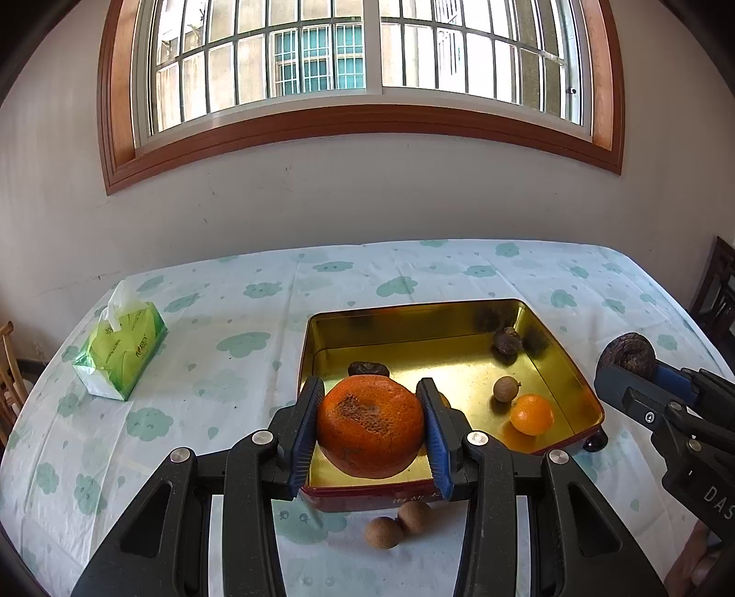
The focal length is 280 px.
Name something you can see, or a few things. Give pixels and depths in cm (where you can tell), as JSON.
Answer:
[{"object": "gold-lined tin", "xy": [464, 309], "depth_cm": 29.5}, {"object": "counter", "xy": [414, 271], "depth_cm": 45.3}, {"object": "green tissue pack", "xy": [121, 352]}]

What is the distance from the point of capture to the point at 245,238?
635 mm

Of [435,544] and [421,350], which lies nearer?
[435,544]

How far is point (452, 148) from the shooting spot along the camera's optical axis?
1.812 ft

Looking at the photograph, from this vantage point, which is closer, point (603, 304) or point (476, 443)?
point (476, 443)

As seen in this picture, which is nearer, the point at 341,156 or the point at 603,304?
the point at 603,304

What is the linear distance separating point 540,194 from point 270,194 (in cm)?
69.3

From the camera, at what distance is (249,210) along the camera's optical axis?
1.962 feet

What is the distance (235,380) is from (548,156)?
83.2 cm

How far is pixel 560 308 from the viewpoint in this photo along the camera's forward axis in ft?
1.174

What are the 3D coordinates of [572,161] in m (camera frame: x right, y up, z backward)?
(0.570, 0.421, -0.556)

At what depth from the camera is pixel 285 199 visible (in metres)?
0.594

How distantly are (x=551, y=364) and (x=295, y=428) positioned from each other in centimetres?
25.8

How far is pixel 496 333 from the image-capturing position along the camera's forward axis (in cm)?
29.4

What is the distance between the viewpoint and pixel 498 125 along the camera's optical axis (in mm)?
509

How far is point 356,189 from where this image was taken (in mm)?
598

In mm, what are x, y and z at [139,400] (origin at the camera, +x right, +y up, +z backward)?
(-267, -103, -235)

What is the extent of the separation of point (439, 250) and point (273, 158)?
0.415 meters
